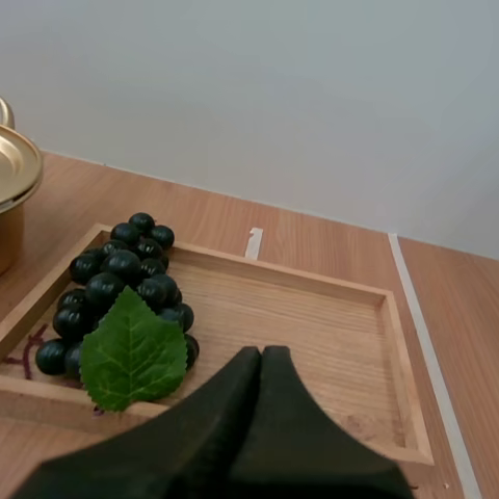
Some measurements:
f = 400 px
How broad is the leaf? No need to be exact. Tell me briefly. The leaf is approximately 54 mm in width.
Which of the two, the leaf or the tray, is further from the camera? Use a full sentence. Comparing the tray and the leaf, the more distant object is the tray.
